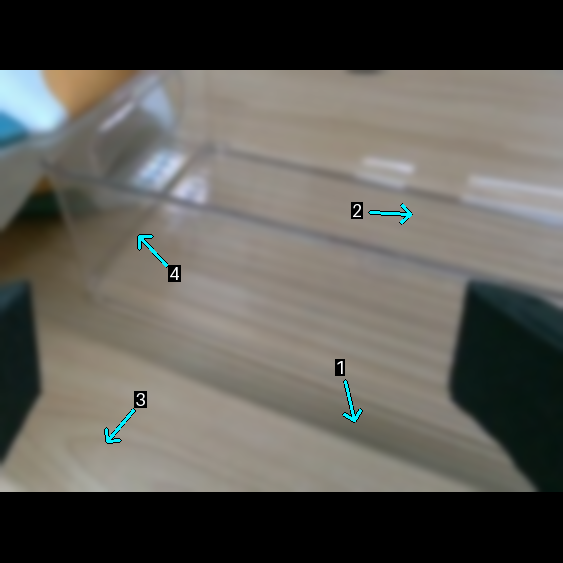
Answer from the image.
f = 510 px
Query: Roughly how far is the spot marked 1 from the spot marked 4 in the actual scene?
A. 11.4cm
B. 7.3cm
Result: A
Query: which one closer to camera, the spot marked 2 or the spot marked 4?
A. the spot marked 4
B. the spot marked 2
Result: A
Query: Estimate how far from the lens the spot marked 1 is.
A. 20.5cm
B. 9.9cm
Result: A
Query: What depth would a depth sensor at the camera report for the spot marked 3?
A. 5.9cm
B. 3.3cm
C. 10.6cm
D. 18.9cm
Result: D
